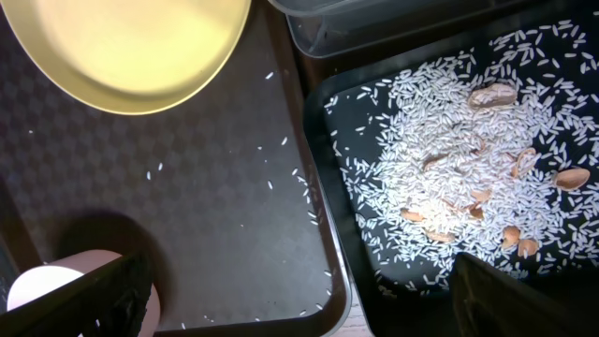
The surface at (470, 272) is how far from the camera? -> approx. 0.085 m
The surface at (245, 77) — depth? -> approx. 0.214 m
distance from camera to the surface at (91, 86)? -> approx. 0.227 m
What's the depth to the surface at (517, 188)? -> approx. 0.200 m
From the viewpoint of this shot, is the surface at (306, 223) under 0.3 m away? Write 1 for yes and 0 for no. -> 1
